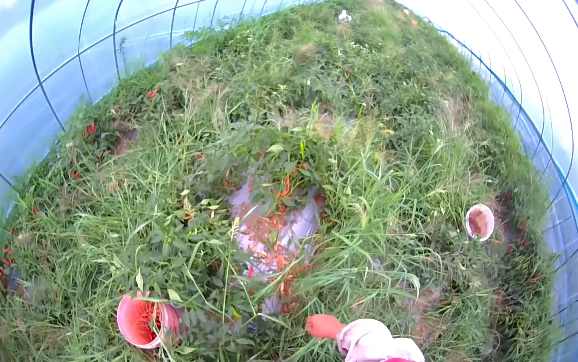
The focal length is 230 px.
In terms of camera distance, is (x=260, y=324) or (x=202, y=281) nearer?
(x=202, y=281)

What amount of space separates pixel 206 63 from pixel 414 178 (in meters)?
2.187

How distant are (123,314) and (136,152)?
51.23 inches

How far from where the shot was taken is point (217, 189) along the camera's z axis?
1540mm

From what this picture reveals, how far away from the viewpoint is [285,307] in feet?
4.001

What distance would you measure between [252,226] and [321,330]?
1018 mm

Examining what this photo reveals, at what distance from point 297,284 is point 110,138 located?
6.838 feet

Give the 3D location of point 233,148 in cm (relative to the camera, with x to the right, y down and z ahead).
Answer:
(-32.4, -19.4, 130.3)

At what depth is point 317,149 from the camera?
1.456m

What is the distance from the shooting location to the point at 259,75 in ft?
6.968

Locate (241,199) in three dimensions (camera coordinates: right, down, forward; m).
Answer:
(-0.337, 0.129, 1.600)

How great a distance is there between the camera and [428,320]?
1107 millimetres

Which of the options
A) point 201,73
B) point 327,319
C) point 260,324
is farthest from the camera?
point 201,73

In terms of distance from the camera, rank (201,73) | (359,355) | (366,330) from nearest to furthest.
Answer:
(359,355), (366,330), (201,73)

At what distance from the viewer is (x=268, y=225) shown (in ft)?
4.833

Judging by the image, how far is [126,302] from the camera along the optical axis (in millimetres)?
775

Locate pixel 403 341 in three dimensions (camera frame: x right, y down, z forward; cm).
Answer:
(23.8, 32.2, 33.0)

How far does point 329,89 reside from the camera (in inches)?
79.18

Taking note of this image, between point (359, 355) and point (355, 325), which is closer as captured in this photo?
point (359, 355)

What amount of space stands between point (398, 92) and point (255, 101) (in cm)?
161.9

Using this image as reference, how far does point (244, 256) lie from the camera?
108.1cm

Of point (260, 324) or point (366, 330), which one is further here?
point (260, 324)

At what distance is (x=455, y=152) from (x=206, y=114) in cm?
210.9
